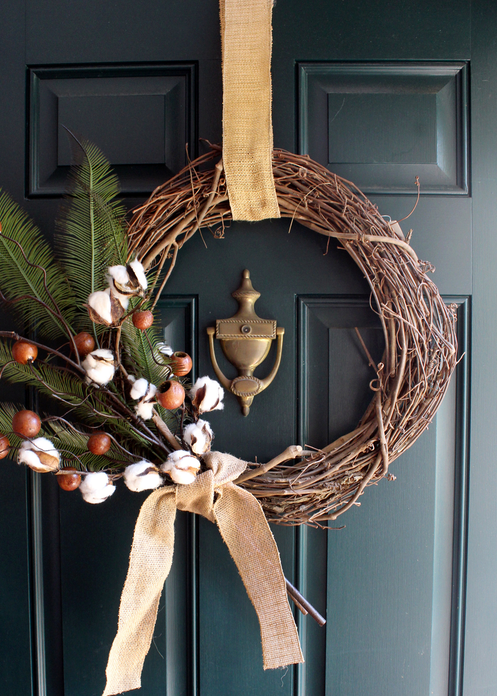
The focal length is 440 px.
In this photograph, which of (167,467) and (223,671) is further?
(223,671)

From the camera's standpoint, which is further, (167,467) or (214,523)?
(214,523)

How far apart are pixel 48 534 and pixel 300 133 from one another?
79 centimetres

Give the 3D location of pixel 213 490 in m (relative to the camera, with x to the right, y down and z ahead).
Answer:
(-0.05, 0.20, 0.60)

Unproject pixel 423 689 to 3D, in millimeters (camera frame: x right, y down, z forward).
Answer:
(293, 572, 737)

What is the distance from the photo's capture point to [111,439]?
590 mm

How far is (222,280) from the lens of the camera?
0.72 metres

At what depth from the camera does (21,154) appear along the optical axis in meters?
0.73

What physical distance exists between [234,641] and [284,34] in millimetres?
1004

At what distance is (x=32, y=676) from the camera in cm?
74

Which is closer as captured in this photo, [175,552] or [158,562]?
[158,562]

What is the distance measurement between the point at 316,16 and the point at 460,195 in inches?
14.7

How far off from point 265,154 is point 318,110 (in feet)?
0.55

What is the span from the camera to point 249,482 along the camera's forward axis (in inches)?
25.8

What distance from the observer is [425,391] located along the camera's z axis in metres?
0.64

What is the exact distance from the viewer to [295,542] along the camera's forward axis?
2.41 feet

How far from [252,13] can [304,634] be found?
0.98m

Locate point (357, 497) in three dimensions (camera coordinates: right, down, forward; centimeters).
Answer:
(16, 22, 64)

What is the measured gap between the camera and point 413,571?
29.1 inches

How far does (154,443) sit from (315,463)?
24 centimetres

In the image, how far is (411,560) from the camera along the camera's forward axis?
0.74m
